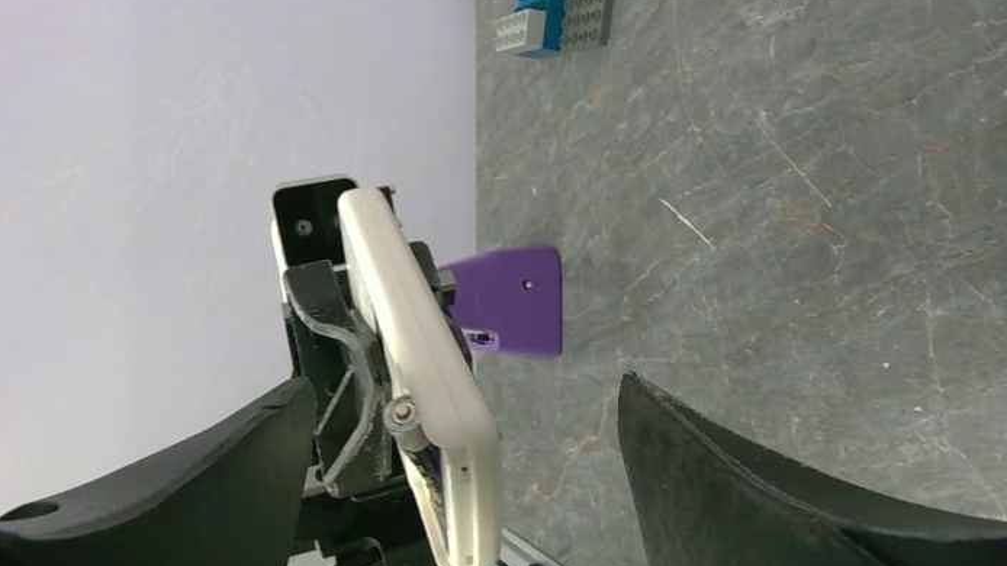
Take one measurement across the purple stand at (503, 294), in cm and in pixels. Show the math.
Actual size: about 9.7 cm
Opposite edges: (502, 249), (505, 351)
Size in pixels = sqrt((505 - 502)^2 + (351 - 249)^2) = 102 px
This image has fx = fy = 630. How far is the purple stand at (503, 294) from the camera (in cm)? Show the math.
Depth = focal length * actual size / size in pixels = 630 * 9.7 / 102 = 59.9 cm
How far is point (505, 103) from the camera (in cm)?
71.8
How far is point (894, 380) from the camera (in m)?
0.32
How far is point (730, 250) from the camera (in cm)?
41.9
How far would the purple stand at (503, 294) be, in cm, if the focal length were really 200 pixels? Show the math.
Depth = focal length * actual size / size in pixels = 200 * 9.7 / 102 = 19.0 cm
